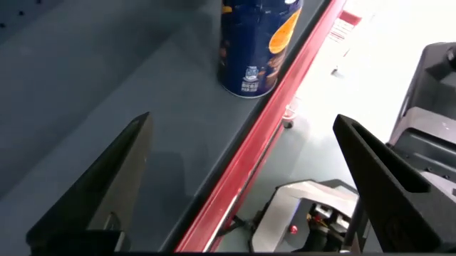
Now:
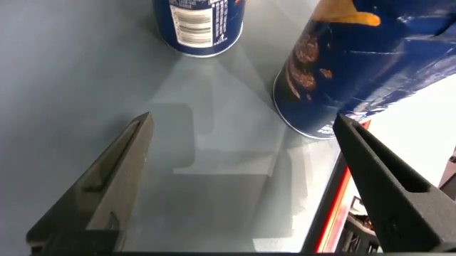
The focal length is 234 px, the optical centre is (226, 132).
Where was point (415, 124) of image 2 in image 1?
[314, 82]
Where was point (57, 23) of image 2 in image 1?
[94, 16]
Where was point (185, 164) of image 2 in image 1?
[163, 93]
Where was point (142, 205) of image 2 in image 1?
[134, 113]
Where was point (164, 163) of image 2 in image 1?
[150, 92]
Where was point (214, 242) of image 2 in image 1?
[175, 133]
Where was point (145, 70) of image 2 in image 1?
[145, 43]
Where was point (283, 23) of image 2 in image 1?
hidden
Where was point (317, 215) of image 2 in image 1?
[242, 125]
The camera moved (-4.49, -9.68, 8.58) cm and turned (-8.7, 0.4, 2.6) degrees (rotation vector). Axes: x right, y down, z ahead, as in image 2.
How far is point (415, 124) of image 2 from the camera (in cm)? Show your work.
Match in image 1: (314, 82)
Lens distortion: small
Without the rotation = (314, 82) rotated by (8.7, -0.4, -2.6) degrees = (313, 39)
Parallax in x = 313 - 415 = -102 px
Pixels from centre = 313 - 226 = 87 px
Depth = (focal length * move right - pixels from centre * move ahead) / parallax = (234 * (-4.49) - 87 * 8.58) / (-102) = (-1050.66 - 746.46) / (-102) = -1797.12 / (-102) = 17.6 cm
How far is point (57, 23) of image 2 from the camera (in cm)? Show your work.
Match in image 1: (94, 16)
Lens distortion: small
Without the rotation = (94, 16) rotated by (8.7, -0.4, -2.6) degrees = (73, -26)
Parallax in y = -26 - 23 = -49 px
Pixels from centre = -26 - 132 = -158 px
Depth = (focal length * move down - pixels from centre * move ahead) / parallax = (234 * (-9.68) - (-158) * 8.58) / (-49) = (-2265.12 - (-1355.64)) / (-49) = -909.48 / (-49) = 18.6 cm
